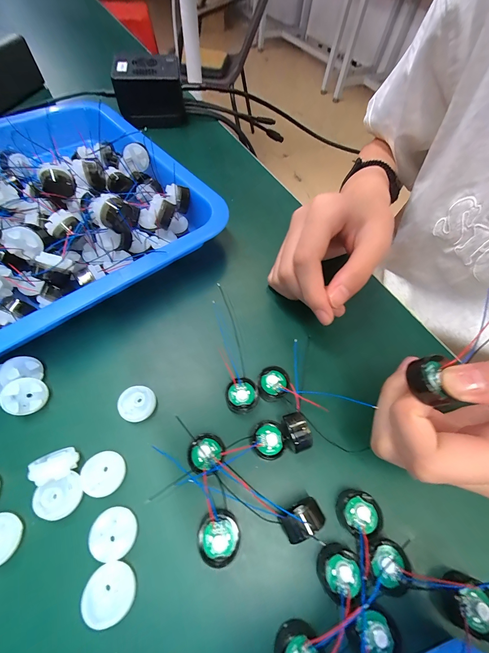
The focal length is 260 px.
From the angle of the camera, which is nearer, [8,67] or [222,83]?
[8,67]

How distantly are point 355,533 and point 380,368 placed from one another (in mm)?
95

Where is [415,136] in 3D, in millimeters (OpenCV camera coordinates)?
(163, -181, 246)

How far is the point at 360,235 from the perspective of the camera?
178 millimetres

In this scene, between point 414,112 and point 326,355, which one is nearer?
point 326,355

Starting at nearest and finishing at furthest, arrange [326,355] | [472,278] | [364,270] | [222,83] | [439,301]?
[364,270]
[326,355]
[472,278]
[439,301]
[222,83]

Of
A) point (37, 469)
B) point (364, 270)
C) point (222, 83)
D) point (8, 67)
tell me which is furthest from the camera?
point (222, 83)

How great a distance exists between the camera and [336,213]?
161 mm

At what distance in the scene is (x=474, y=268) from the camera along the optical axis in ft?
0.704

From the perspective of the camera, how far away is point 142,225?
219mm

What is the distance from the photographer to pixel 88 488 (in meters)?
0.134

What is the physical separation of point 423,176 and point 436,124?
42 millimetres

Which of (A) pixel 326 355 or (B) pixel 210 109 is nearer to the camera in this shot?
(A) pixel 326 355

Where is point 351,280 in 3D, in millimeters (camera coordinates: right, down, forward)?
(69, -29, 164)

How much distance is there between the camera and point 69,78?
0.876ft

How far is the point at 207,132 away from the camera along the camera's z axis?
1.146 ft

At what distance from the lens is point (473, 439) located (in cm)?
10.5

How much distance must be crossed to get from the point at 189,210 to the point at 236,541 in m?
0.230

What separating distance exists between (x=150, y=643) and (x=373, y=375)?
0.177 meters

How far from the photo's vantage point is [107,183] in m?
0.224

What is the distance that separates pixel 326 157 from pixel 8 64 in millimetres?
1797

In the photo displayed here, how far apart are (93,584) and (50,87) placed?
0.540 meters

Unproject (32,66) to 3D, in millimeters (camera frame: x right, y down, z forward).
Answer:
(-266, -327, 324)
